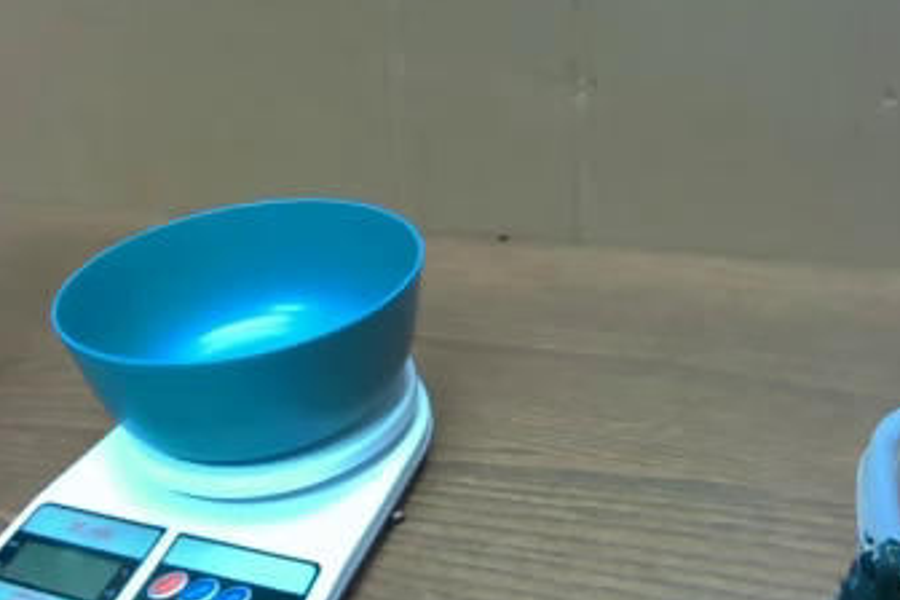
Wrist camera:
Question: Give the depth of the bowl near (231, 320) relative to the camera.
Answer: 470 mm

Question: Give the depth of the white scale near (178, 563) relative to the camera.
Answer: 347 mm

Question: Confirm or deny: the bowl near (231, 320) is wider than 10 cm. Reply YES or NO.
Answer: YES

